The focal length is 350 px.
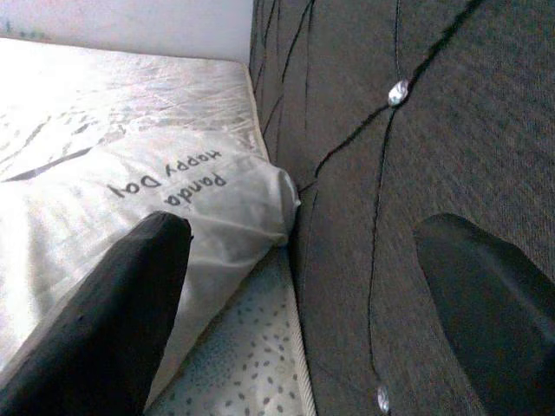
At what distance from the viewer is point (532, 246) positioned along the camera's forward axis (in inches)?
5.51

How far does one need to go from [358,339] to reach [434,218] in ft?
0.731

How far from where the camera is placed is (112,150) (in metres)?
0.461

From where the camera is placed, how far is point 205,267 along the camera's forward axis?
14.91 inches

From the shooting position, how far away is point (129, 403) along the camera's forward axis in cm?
6.7

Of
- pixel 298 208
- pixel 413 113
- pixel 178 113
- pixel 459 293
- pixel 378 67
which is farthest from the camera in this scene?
pixel 178 113

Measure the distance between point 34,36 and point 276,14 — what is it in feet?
3.017

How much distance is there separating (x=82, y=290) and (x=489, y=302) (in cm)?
7.8

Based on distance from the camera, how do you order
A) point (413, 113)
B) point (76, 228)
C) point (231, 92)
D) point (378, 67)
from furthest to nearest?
point (231, 92) → point (76, 228) → point (378, 67) → point (413, 113)

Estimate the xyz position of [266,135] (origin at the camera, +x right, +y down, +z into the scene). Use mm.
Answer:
(-26, -156, 801)

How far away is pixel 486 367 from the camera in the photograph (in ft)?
0.241

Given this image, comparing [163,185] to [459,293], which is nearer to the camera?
[459,293]

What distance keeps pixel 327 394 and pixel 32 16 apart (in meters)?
1.380

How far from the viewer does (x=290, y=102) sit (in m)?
0.572

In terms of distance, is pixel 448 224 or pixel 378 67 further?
pixel 378 67

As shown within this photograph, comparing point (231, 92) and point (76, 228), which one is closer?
point (76, 228)

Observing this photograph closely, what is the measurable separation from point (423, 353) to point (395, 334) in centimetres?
3.1

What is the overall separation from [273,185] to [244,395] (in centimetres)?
26.2

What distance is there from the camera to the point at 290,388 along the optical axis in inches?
16.10

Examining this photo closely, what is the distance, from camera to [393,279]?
24.5 cm

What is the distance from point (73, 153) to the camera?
0.723m

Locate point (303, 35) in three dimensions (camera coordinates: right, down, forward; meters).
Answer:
(0.035, -0.239, 0.500)

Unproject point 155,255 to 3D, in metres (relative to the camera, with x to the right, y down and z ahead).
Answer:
(-0.026, 0.011, 0.076)
